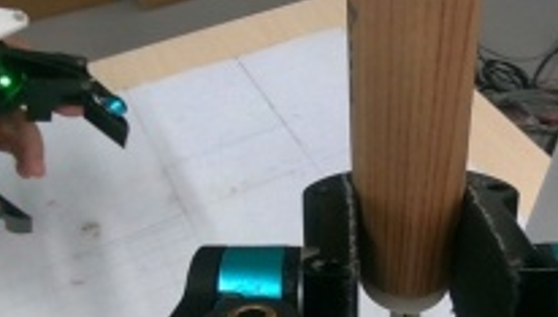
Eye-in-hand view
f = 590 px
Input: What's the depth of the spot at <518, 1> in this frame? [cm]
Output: 194.7 cm
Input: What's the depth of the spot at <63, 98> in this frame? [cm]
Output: 44.2 cm
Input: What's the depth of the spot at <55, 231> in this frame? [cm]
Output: 52.8 cm
